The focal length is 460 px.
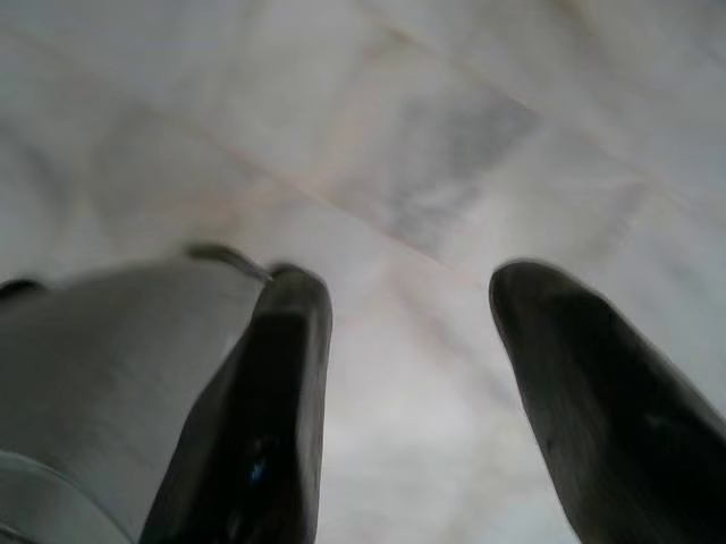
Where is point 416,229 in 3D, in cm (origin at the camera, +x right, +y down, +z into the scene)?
(7.5, -5.2, 63.7)

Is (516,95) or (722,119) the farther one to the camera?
(722,119)

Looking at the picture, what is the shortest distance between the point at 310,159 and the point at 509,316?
0.564 metres

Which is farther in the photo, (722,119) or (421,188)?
(722,119)

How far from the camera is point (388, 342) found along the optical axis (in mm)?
640

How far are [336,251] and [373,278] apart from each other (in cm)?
6.4

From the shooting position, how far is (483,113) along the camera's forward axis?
25.00 inches

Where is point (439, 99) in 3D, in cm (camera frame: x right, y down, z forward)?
(10.6, -23.2, 63.0)

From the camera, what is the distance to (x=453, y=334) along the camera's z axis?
64.2 centimetres

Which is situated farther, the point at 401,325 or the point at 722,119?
the point at 722,119

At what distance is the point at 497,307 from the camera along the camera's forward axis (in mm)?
100

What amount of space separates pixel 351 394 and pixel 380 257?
0.647 ft

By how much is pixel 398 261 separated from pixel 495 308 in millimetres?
537

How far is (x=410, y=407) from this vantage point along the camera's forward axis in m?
0.646

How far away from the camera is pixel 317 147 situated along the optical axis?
0.625 metres

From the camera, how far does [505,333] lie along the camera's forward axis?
3.72 inches

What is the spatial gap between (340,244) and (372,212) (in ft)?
0.204

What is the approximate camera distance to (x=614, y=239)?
68.2 centimetres

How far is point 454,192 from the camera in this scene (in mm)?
637

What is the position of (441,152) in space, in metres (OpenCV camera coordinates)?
(0.109, -0.159, 0.634)

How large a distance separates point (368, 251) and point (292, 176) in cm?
14.6
